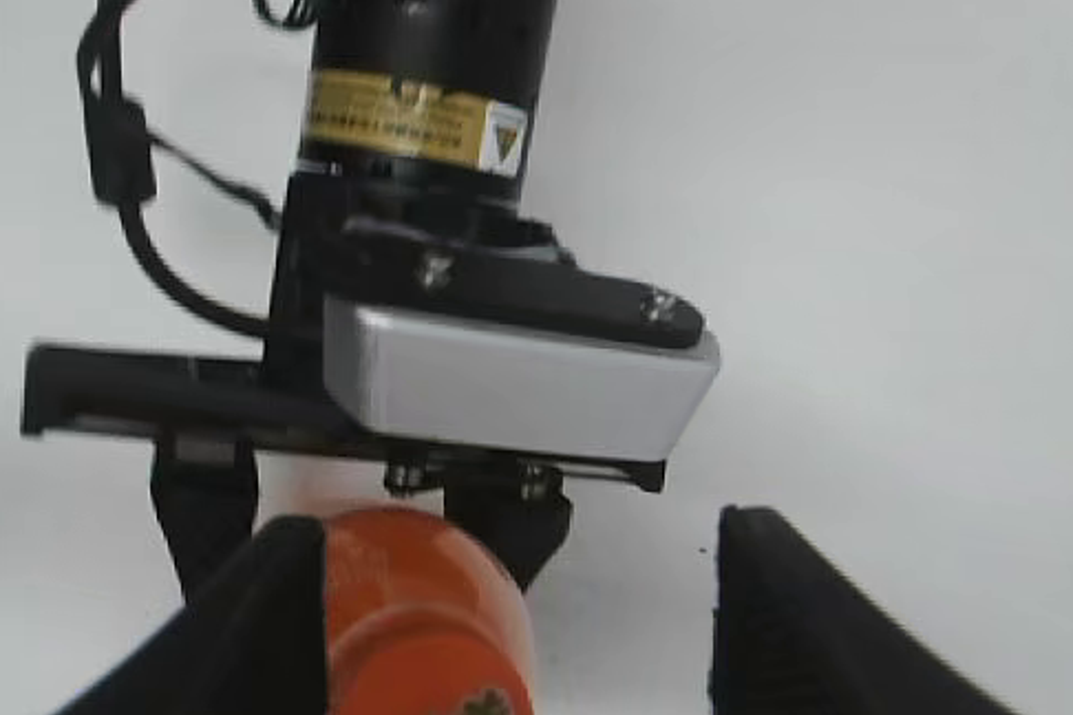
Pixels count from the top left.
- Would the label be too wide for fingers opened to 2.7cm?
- no
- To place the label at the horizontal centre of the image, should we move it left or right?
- right
